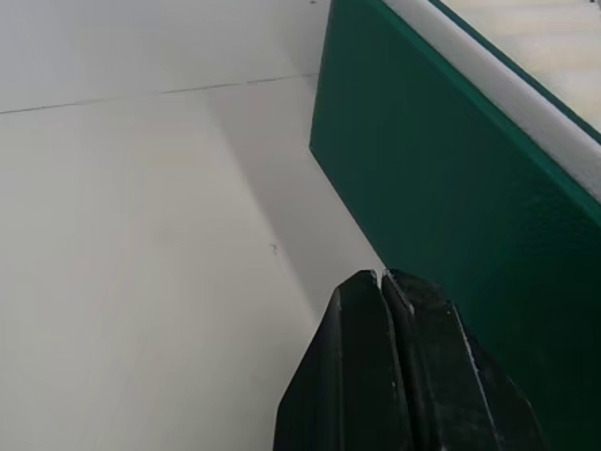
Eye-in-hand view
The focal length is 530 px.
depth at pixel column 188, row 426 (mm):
108
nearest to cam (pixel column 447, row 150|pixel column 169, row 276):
pixel column 447, row 150
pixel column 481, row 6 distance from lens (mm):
127
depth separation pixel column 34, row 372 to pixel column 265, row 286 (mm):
22
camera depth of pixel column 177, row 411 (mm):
110
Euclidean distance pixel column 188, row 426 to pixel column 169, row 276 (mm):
40
